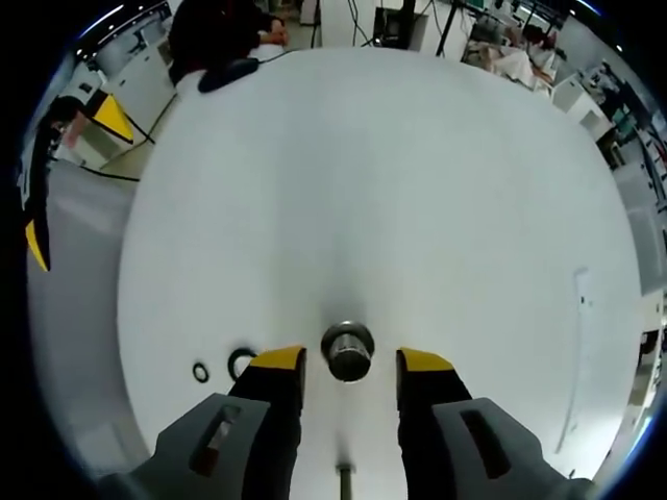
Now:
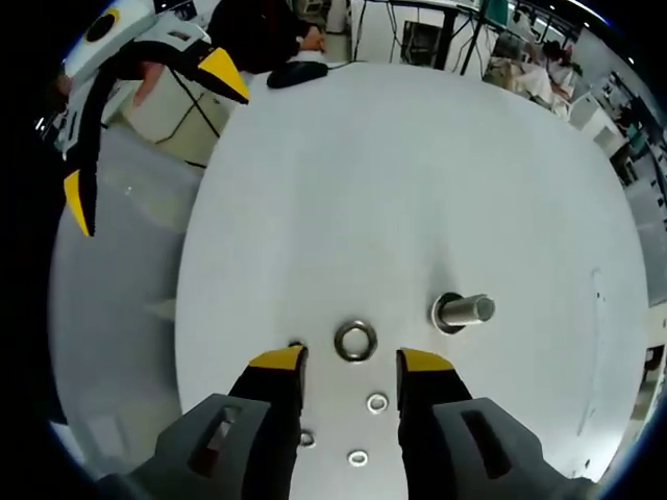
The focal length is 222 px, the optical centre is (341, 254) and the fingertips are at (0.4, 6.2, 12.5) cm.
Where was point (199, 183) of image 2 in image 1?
[133, 200]
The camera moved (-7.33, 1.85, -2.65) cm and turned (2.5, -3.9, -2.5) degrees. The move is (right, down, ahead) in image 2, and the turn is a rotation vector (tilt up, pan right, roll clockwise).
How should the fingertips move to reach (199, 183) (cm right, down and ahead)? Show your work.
In image 1: (133, 200)
Lens distortion: too large to triangulate
Depth by eye: about 23.6 cm
Right of the camera: about -18.5 cm
Down from the camera: about -9.3 cm
Offset = (right, down, depth) - fingertips = (-18.5, -9.3, 23.6) - (0.4, 6.2, 12.5) = (-18.9, -15.5, 11.1) cm
Between the fingers? no
